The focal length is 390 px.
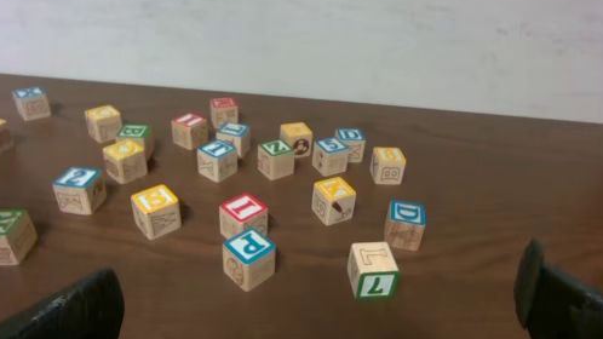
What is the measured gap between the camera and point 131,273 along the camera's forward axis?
0.308m

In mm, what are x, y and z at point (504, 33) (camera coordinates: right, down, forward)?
(302, -203, 565)

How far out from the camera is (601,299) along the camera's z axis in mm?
69

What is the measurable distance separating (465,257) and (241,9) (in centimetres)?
43.5

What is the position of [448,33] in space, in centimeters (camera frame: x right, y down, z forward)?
(21.8, -20.1, 56.6)

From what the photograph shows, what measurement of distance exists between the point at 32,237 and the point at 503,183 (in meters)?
0.478

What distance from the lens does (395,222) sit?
337 mm

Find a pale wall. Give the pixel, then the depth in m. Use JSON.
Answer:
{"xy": [320, 16], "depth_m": 0.557}

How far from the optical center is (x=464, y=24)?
56.0 centimetres

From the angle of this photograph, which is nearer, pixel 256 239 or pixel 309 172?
pixel 256 239

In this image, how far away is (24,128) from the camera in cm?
47.3

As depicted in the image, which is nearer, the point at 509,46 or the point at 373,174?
the point at 373,174

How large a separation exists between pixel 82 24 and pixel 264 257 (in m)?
0.482

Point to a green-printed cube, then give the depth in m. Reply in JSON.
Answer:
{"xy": [372, 268], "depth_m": 0.288}

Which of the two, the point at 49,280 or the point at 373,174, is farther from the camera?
the point at 373,174

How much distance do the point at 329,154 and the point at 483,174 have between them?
19.8cm

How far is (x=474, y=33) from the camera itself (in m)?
0.566

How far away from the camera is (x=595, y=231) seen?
394 mm

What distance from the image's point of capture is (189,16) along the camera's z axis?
1.832 ft
